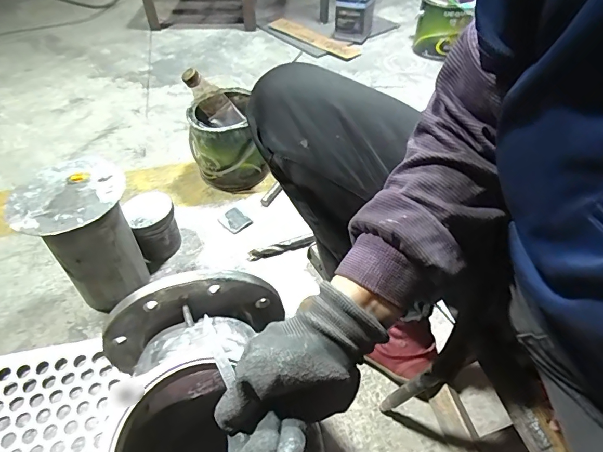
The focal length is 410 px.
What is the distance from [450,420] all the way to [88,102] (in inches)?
44.34

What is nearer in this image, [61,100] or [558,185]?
[558,185]

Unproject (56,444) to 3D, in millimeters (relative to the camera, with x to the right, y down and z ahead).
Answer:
(-322, 287, 527)

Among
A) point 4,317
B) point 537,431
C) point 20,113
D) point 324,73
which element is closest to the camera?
point 537,431

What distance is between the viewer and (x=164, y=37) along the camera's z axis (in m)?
1.346

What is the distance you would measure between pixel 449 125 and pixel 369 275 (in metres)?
0.129

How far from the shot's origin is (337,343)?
0.298 m

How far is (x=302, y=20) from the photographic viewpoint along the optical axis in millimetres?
1450

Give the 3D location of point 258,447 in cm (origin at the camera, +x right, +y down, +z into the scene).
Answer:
(-2.9, 15.0, 27.7)

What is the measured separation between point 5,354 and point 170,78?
889 mm

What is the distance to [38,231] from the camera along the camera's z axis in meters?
0.502

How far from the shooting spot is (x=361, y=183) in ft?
1.360

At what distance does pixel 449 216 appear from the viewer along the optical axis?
304mm

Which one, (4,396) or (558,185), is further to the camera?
(4,396)

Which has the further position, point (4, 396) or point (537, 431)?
point (4, 396)

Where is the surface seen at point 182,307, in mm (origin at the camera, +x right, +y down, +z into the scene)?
(-127, 87, 435)

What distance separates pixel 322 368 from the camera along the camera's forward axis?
293mm

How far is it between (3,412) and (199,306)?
354mm

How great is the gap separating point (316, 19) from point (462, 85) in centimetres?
130.9

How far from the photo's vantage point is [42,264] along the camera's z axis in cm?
73.5

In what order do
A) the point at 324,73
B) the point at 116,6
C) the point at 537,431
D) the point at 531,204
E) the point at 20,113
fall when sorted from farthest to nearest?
1. the point at 116,6
2. the point at 20,113
3. the point at 324,73
4. the point at 537,431
5. the point at 531,204

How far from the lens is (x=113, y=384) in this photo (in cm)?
57.8

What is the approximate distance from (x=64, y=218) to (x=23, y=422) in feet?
0.944
